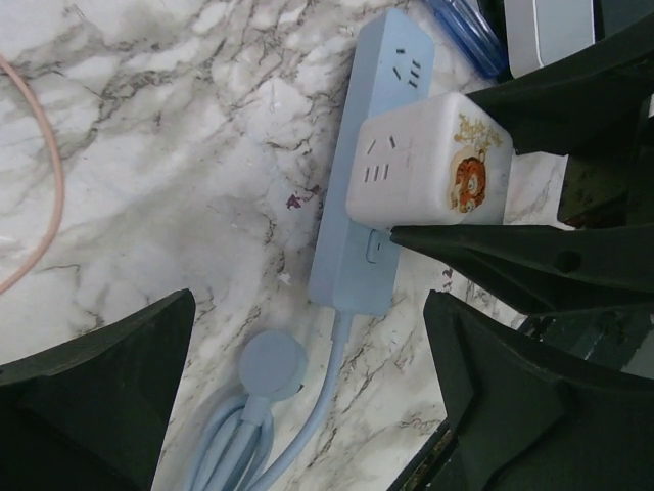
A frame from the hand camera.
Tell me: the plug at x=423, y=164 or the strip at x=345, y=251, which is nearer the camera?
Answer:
The plug.
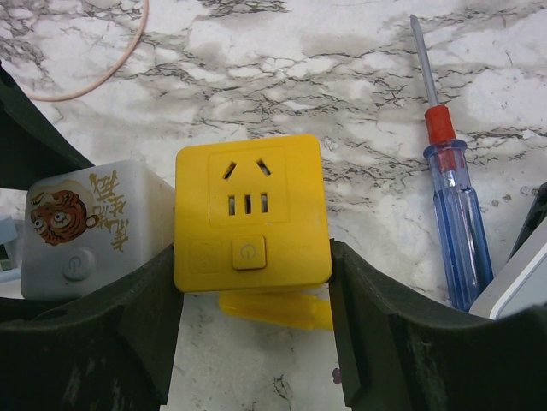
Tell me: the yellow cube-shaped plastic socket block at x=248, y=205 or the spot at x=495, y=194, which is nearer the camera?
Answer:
The yellow cube-shaped plastic socket block at x=248, y=205.
